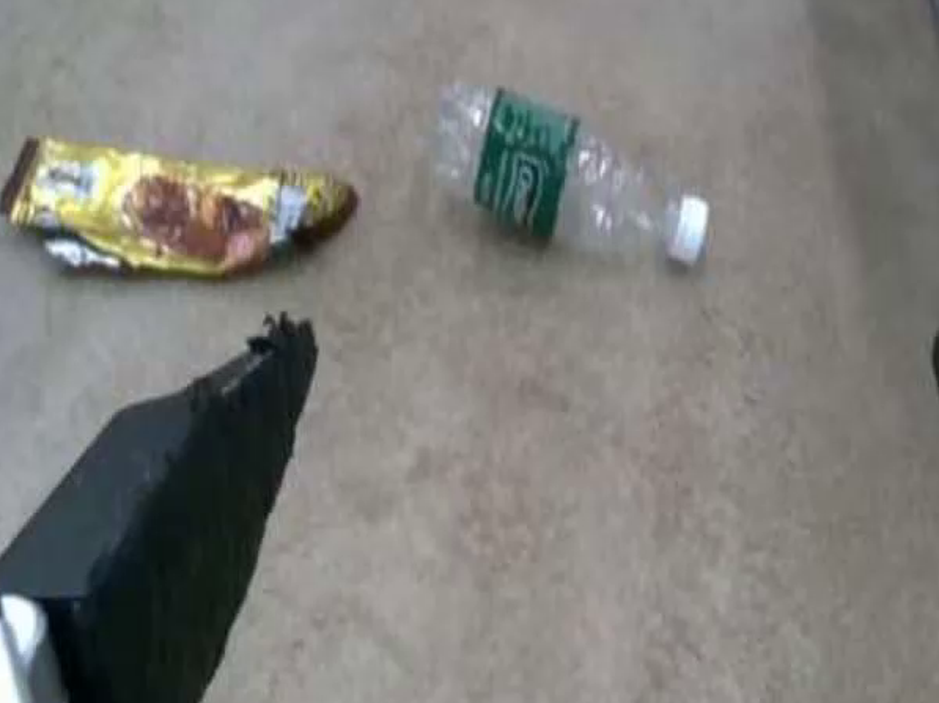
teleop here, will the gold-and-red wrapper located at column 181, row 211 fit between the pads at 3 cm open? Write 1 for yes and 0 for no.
0
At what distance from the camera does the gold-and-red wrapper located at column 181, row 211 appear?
48.1 cm
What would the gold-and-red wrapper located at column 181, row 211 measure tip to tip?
19.0 cm
